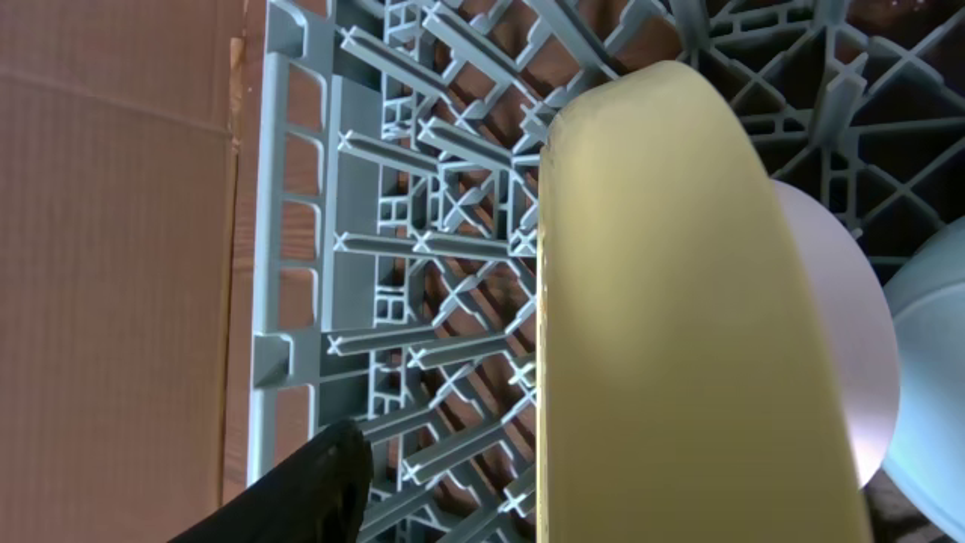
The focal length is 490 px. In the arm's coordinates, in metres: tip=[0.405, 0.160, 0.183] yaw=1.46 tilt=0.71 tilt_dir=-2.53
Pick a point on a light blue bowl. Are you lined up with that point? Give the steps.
Light blue bowl: at (926, 287)
Going straight down, the gripper lands at: (656, 358)
Gap right in the picture: about 0.089 m
Gap up in the picture: about 0.033 m
Picture right, in the arm's axes = (cos(yaw), sin(yaw)) = (cos(1.46), sin(1.46)) = (0.111, 0.994)
Picture up, in the arm's axes = (-sin(yaw), cos(yaw)) = (-0.994, 0.111)
Move = gap right * picture right + gap up * picture up = 0.089 * (0.111, 0.994) + 0.033 * (-0.994, 0.111) = (-0.023, 0.092) m
New position = tip + move = (0.405, 0.160) + (-0.023, 0.092) = (0.382, 0.252) m
Distance to move = sqrt((-0.023)^2 + 0.092^2) = 0.095 m
Lined up (within 0.02 m)? 0.095 >= 0.02, so no
